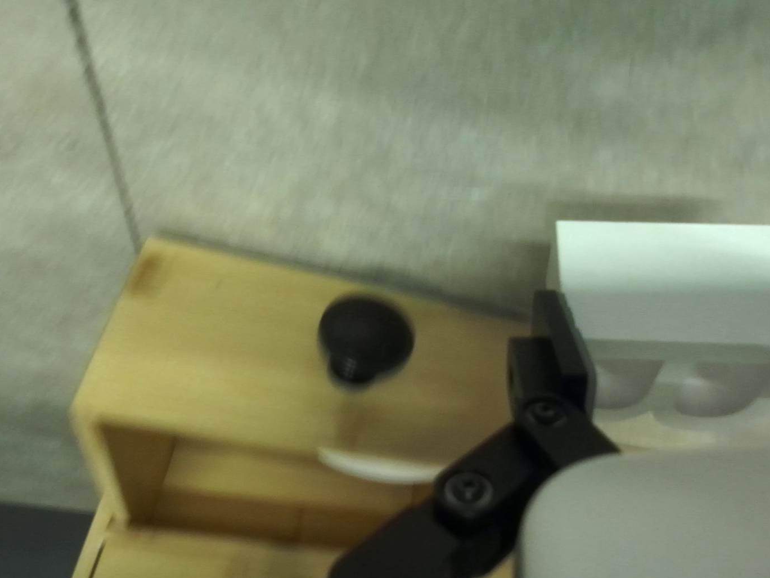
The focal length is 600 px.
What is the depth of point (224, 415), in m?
0.18
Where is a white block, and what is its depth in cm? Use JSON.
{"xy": [686, 292], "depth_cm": 15.6}
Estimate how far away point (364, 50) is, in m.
0.16
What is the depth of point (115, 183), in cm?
19.9
